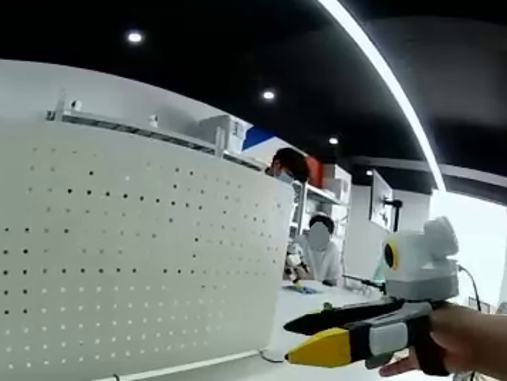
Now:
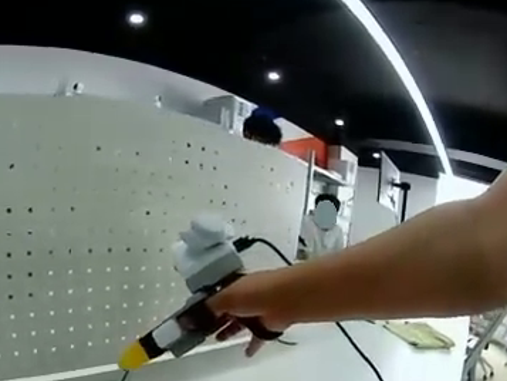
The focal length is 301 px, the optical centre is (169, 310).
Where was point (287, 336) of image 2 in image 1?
[273, 354]
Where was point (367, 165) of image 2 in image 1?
[360, 183]
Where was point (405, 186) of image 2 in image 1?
[397, 204]
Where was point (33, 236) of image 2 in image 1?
[28, 255]
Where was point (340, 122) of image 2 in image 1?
[334, 141]
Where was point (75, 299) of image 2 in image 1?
[68, 316]
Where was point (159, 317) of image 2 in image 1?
[148, 335]
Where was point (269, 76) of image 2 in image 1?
[264, 95]
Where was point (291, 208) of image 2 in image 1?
[279, 231]
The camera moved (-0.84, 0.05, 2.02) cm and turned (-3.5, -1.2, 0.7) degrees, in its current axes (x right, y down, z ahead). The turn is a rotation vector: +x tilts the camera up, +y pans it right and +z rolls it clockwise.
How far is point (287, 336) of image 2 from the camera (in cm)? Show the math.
In image 1: (273, 354)
Lens distortion: too large to triangulate
Depth ≈ 62.7 cm
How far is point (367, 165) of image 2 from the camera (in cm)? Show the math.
In image 1: (360, 183)
Lens distortion: too large to triangulate
Depth ≈ 423.6 cm
